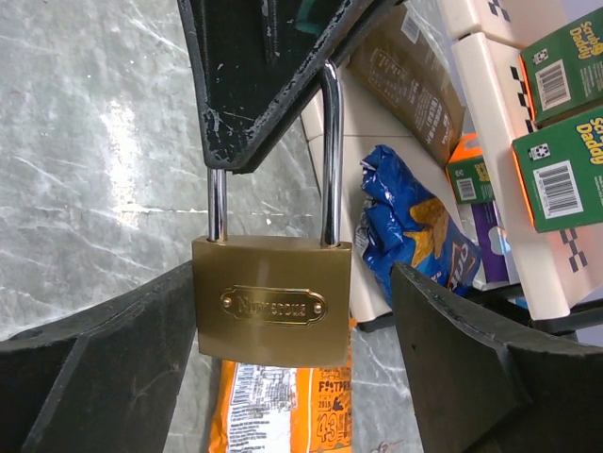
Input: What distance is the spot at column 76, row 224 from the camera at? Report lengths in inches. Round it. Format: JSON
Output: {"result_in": 12}
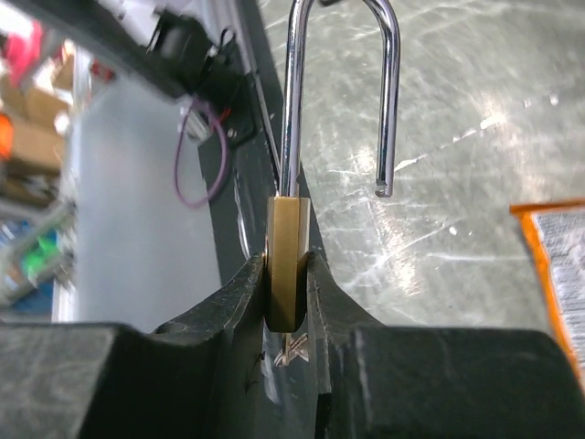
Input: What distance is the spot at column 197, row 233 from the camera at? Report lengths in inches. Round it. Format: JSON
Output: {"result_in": 21}
